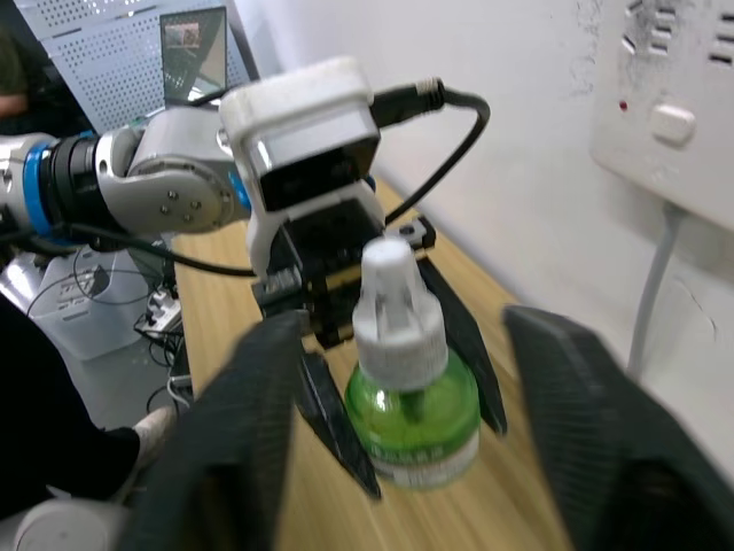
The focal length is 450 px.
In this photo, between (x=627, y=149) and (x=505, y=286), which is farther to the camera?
(x=505, y=286)

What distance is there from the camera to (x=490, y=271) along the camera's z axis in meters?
0.448

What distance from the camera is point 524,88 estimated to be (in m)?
0.294

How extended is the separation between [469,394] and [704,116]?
13.8 cm

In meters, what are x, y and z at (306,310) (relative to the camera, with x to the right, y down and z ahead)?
(-0.026, 0.015, 0.188)

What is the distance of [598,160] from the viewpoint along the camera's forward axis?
0.222 m

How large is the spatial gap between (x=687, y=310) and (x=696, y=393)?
0.057 m

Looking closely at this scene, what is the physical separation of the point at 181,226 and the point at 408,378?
0.197m

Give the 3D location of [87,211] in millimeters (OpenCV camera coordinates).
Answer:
(-163, -37, 257)

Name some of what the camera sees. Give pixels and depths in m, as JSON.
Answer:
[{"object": "bottle", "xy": [408, 396], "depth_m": 0.132}]

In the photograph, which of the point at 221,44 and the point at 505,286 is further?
the point at 221,44

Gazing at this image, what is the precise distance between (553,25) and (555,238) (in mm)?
142

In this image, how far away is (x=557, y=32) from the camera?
0.249m

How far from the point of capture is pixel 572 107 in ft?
0.858

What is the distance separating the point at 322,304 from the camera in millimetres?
187

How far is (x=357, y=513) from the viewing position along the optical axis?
11.33 inches

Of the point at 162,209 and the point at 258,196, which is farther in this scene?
the point at 162,209

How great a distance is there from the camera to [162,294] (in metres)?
1.394
